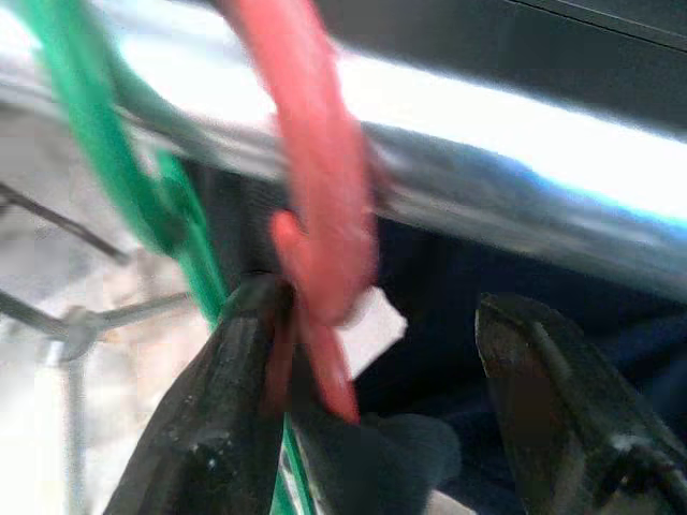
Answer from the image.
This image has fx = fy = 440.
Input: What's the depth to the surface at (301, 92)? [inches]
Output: 2.5in
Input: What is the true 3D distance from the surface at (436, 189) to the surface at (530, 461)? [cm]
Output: 5.0cm
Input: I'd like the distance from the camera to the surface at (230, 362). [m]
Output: 0.066m
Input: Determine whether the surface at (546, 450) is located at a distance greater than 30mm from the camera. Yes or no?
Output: yes
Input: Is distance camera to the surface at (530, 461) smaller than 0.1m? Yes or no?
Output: yes
